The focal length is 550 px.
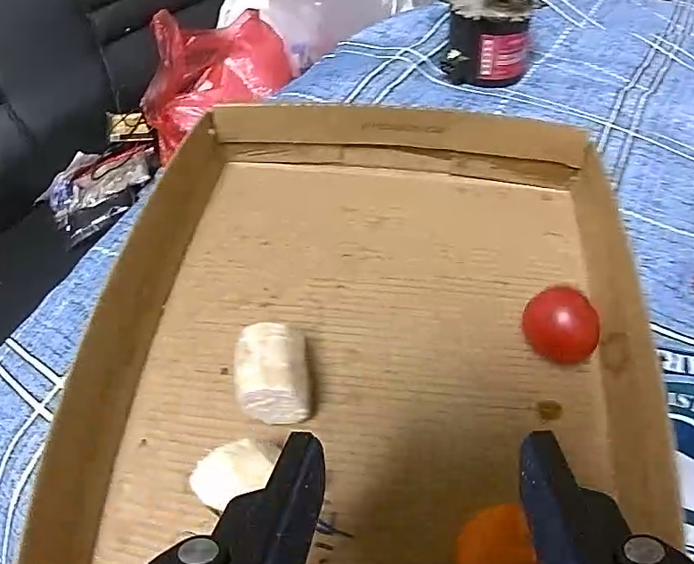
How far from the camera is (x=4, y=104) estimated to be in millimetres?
803

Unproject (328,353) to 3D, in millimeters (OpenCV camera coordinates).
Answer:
(-8, 29, 221)

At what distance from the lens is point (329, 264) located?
252 mm

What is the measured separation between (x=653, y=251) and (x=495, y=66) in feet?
0.56

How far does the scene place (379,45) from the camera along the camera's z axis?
1.248 feet

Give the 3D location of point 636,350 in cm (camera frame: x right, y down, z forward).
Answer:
(10.9, 2.6, 18.6)

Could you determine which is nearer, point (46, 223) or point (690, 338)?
point (690, 338)

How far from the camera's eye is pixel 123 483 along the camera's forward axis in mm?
189

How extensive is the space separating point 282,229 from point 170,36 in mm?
561

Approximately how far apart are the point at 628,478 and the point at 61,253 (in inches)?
33.27

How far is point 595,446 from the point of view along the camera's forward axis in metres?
0.19

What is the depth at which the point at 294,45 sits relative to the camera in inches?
28.64

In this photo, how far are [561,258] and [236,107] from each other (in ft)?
0.60

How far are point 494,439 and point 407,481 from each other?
3.7 cm

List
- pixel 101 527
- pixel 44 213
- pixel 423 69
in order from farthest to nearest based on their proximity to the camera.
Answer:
pixel 44 213 → pixel 423 69 → pixel 101 527

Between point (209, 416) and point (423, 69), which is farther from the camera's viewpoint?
point (423, 69)

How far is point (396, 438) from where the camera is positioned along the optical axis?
196 mm

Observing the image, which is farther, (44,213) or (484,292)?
(44,213)

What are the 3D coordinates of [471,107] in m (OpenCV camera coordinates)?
(0.079, -0.114, 0.338)

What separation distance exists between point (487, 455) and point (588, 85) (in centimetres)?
28.6

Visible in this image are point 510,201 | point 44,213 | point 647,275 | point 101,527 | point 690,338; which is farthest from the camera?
point 44,213

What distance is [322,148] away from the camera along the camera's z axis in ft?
0.95

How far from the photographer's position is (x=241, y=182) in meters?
0.29
